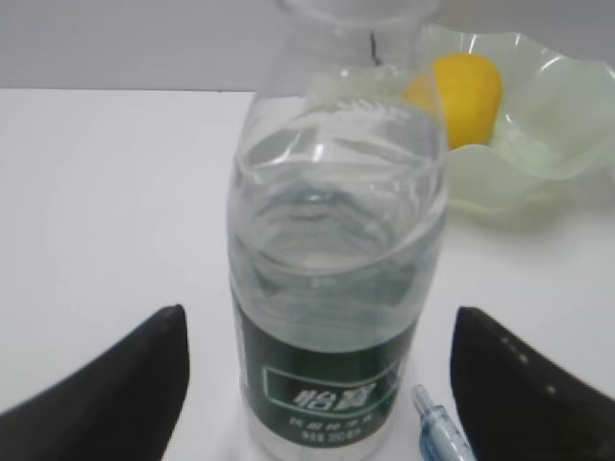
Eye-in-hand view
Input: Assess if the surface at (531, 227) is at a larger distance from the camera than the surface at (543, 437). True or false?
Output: true
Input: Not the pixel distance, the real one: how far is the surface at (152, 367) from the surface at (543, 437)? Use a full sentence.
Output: Measured point to point, the surface at (152, 367) and the surface at (543, 437) are 7.2cm apart.
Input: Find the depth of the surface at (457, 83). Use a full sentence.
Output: The surface at (457, 83) sits 32.2cm from the camera.
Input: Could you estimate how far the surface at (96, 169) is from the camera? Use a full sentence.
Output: The distance between the lens and the surface at (96, 169) is 32.5cm.
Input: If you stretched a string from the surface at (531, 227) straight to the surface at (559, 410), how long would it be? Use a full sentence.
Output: The straight-line distance between the surface at (531, 227) and the surface at (559, 410) is 23.1cm.
